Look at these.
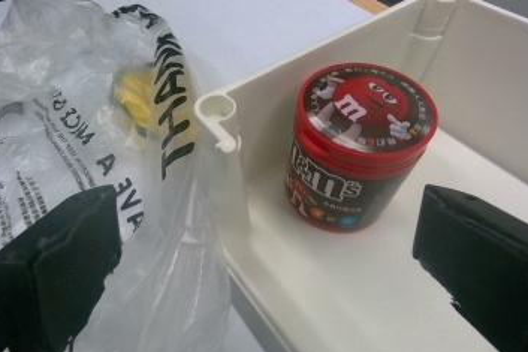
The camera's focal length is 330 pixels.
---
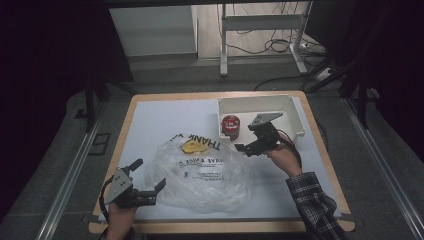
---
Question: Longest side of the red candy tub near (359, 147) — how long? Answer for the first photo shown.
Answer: 0.091 metres

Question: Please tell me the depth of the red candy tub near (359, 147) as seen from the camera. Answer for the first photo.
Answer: 0.138 metres

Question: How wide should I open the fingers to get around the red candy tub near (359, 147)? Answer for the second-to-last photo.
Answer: 0.056 metres

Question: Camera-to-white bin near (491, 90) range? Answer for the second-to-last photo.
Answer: 0.208 metres

